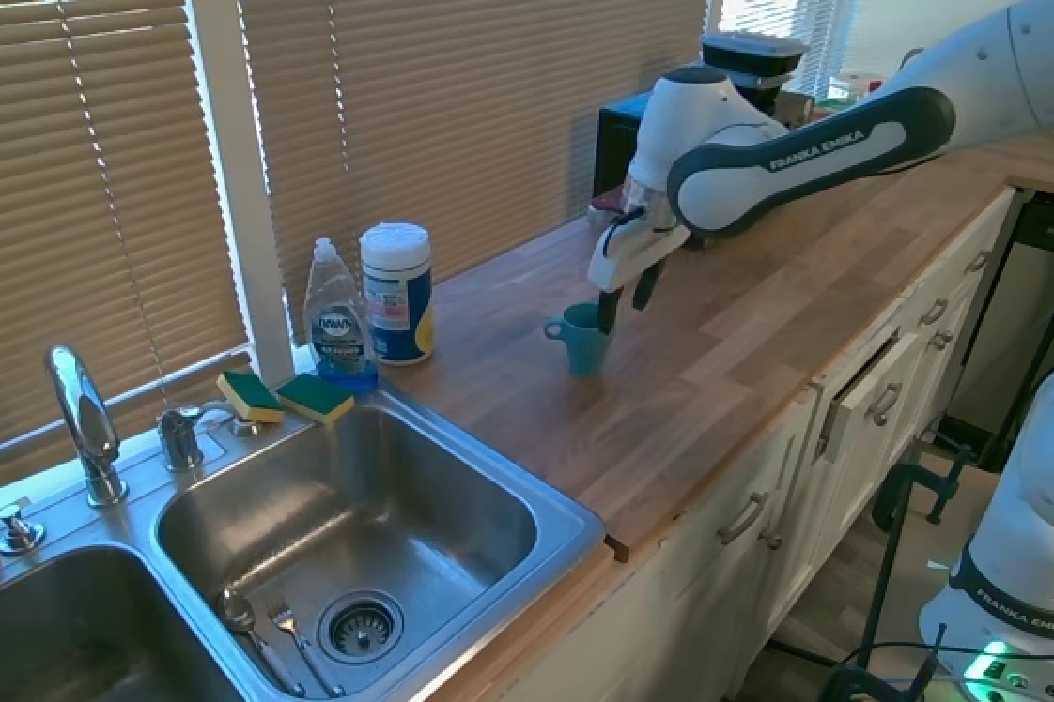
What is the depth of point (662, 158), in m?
0.85
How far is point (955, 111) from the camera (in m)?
0.64
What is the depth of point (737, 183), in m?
0.73
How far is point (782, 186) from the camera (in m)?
0.72
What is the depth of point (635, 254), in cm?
92.0
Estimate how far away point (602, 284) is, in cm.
91.2
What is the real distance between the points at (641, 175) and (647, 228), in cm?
6.5
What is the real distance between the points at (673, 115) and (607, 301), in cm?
25.3
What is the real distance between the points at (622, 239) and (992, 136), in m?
0.36
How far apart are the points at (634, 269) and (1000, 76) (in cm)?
41.3
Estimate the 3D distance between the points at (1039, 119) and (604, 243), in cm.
41.1
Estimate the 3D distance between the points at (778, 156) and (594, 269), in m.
0.26
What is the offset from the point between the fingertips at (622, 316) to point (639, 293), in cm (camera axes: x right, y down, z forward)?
2.7, -3.1, 1.4
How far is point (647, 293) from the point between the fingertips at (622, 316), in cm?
4.7
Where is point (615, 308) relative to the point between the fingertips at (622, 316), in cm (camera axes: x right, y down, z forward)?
-2.3, -1.0, -6.3
